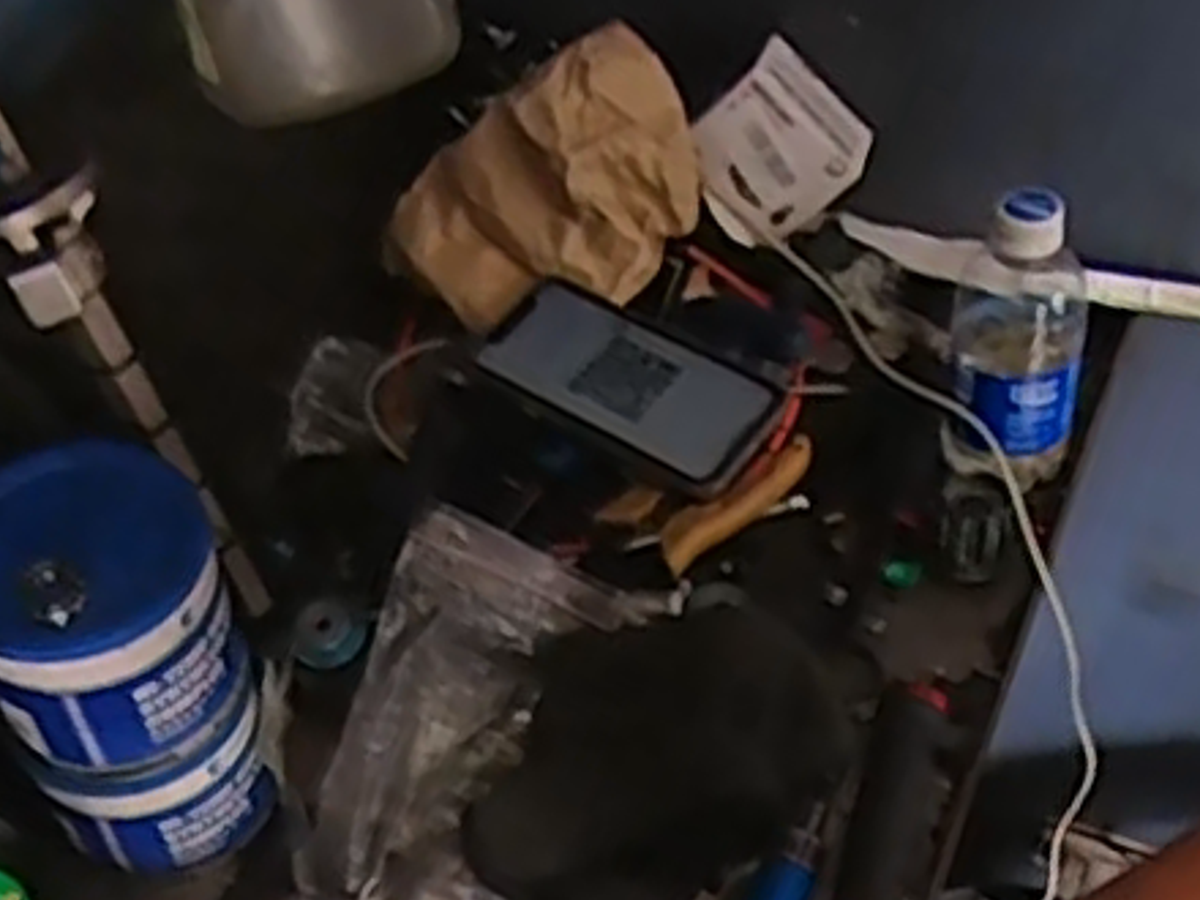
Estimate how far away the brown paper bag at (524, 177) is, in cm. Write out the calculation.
Edge pixels: (436, 298), (670, 74)
Real size across the view: about 16.5 cm
Apparent size = sqrt((670 - 436)^2 + (298 - 74)^2) = 324 px
Focal length: about 1530 px
Depth = focal length * real size / apparent size = 1530 * 16.5 / 324 = 77.9 cm
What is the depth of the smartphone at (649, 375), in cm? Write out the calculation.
Edge pixels: (510, 319), (757, 454)
Real size across the view: about 13.8 cm
Apparent size = sqrt((757 - 510)^2 + (454 - 319)^2) = 281 px
Depth = focal length * real size / apparent size = 1530 * 13.8 / 281 = 75.1 cm
